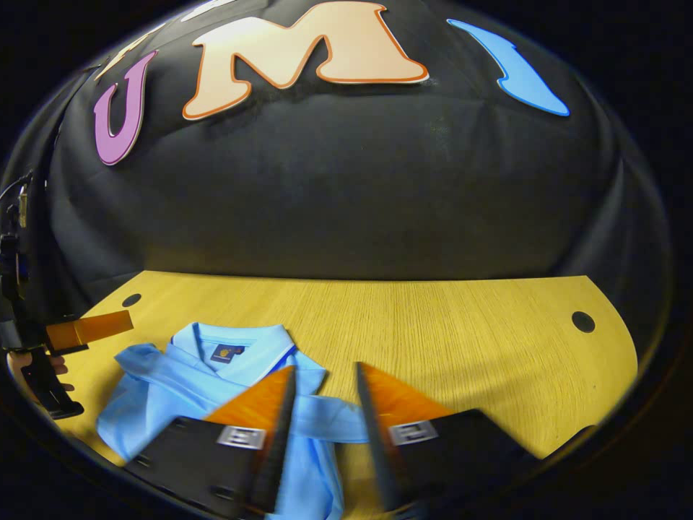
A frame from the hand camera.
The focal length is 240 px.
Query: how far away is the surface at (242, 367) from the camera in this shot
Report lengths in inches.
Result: 8.1
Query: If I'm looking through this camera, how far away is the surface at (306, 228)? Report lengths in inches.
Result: 12.9
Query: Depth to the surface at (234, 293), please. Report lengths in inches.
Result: 14.4
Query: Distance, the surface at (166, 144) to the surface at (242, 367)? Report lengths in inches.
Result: 16.0
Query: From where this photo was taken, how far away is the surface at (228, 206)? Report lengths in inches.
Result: 12.4
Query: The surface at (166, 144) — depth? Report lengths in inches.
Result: 9.8
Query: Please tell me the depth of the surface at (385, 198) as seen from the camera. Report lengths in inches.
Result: 11.6
